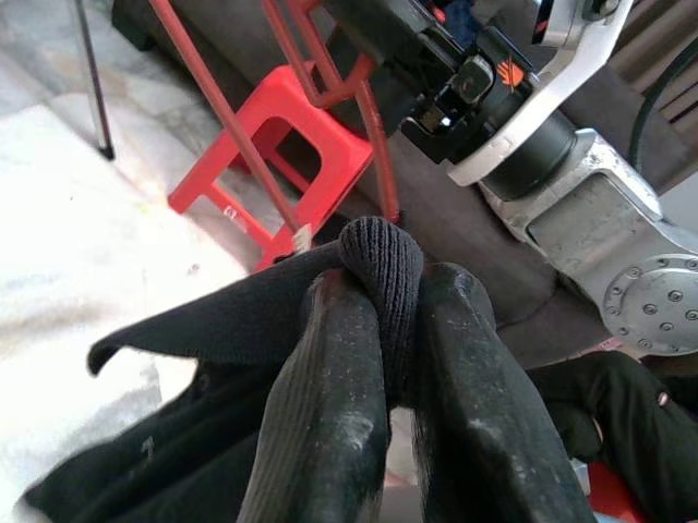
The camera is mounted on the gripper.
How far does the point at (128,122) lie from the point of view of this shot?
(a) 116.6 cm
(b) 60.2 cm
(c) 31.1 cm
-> (a)
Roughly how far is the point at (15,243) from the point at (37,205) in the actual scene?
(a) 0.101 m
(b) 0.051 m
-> (a)
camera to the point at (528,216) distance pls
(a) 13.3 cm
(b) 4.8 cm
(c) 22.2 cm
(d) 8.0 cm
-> (c)
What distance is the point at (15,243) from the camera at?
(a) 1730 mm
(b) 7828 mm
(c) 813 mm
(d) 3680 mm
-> (c)
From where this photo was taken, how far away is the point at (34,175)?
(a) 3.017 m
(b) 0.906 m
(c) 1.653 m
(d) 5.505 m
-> (b)
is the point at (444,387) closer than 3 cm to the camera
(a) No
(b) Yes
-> (a)
